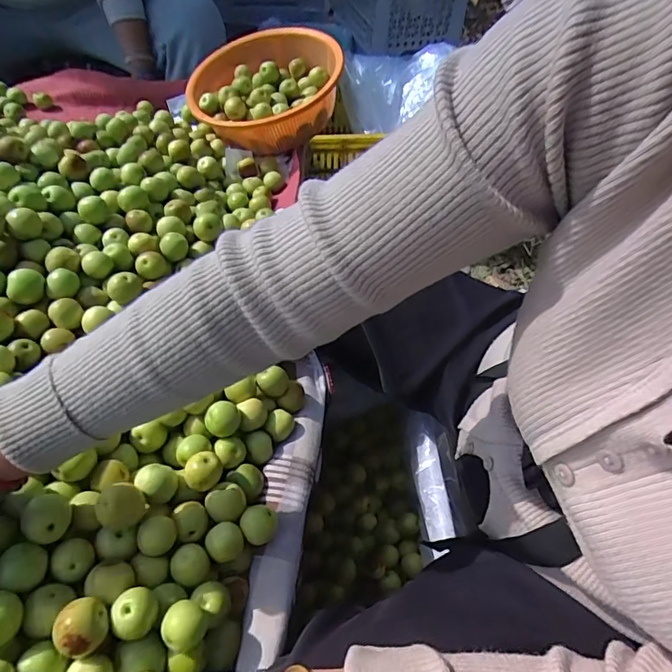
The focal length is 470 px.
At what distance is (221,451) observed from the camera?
45.0 cm

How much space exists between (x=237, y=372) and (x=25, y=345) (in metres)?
0.288

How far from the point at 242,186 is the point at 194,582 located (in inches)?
22.13

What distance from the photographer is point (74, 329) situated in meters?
0.499

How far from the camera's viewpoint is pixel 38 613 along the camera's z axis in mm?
334

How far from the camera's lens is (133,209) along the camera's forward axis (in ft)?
1.992

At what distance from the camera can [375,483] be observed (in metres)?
0.716

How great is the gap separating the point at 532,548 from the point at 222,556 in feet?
0.803

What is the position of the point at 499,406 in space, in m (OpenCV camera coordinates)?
(0.140, 0.060, 0.402)

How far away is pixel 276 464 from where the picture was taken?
0.469 metres

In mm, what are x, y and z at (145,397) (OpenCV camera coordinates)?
(-119, 38, 293)

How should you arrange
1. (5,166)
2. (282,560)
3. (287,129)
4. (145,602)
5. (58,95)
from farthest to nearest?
(58,95) → (287,129) → (5,166) → (282,560) → (145,602)

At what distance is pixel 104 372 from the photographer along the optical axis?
0.940 feet

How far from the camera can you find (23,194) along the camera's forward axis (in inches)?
21.95

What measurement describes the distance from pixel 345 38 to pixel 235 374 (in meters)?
1.671

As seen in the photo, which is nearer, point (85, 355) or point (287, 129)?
point (85, 355)

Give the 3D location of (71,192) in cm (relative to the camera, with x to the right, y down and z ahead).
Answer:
(-35.3, -19.1, 62.4)

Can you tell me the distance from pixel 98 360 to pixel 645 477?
299mm

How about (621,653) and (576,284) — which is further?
(621,653)

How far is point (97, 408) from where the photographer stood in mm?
292

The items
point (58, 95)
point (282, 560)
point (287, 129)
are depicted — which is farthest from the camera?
point (58, 95)

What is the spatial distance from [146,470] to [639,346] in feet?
1.240

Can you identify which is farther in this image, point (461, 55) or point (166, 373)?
point (166, 373)
